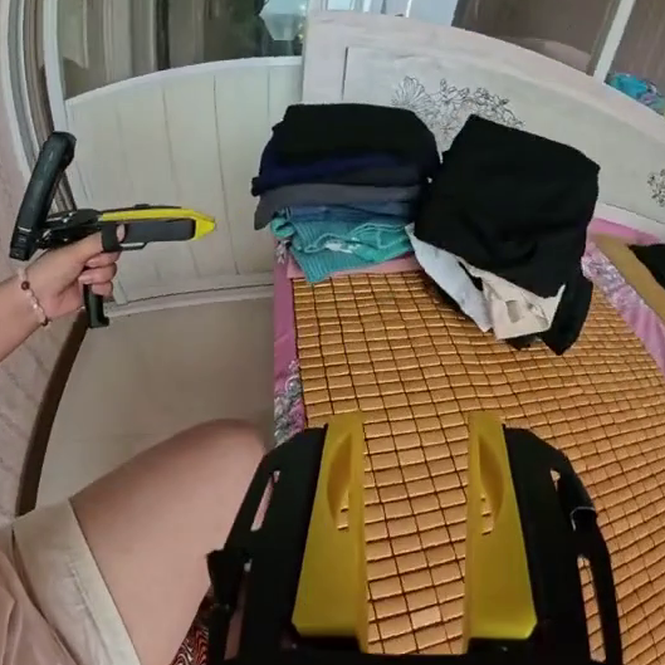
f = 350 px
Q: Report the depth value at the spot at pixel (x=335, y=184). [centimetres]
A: Approximately 65.7 cm.
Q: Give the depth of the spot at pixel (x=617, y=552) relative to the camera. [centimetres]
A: Approximately 35.5 cm.
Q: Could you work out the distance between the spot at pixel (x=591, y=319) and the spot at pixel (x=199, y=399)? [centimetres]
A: Approximately 134.7 cm.
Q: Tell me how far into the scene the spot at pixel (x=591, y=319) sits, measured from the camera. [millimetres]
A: Approximately 747 mm.
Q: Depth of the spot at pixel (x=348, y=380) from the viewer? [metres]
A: Approximately 0.599 m.
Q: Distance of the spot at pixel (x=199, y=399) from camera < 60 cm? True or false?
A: False.
